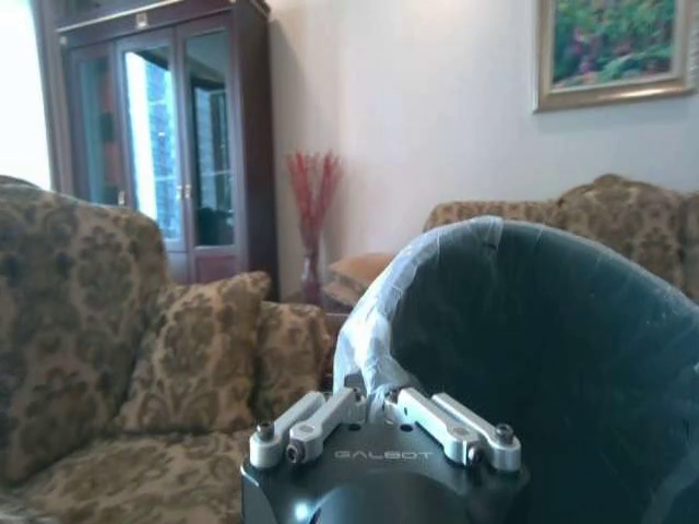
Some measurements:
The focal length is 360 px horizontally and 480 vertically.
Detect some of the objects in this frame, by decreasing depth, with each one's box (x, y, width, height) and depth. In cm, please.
red dried branches: [287, 152, 54, 100], 247.3 cm
dark wood cabinet: [57, 0, 220, 294], 242.6 cm
glass vase: [301, 246, 20, 60], 240.4 cm
gold framed painting: [535, 0, 164, 111], 206.4 cm
brown floral cushion: [424, 201, 131, 30], 192.1 cm
brown floral cushion: [554, 175, 131, 114], 181.0 cm
brown floral sofa: [425, 175, 274, 124], 178.9 cm
brown floral cushion: [253, 302, 78, 118], 112.1 cm
brown floral sofa: [0, 178, 330, 346], 106.7 cm
brown floral cushion: [118, 273, 152, 159], 103.3 cm
brown floral cushion: [0, 184, 167, 297], 103.0 cm
brown floral cushion: [22, 431, 228, 93], 81.2 cm

